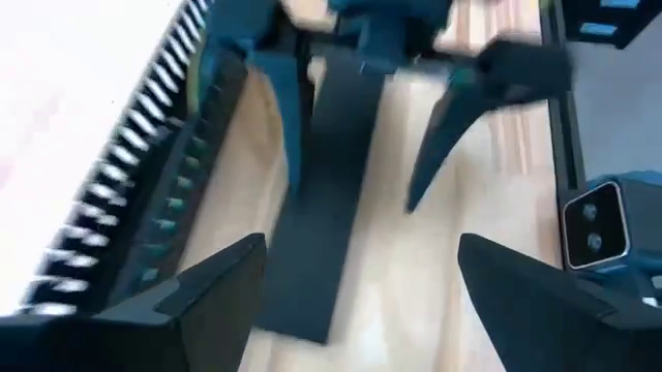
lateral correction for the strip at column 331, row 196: left
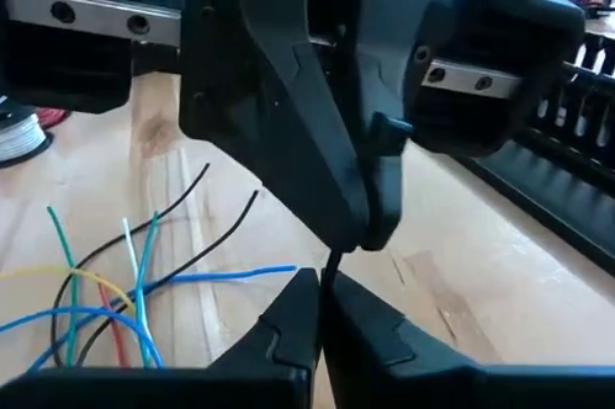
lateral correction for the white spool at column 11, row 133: left
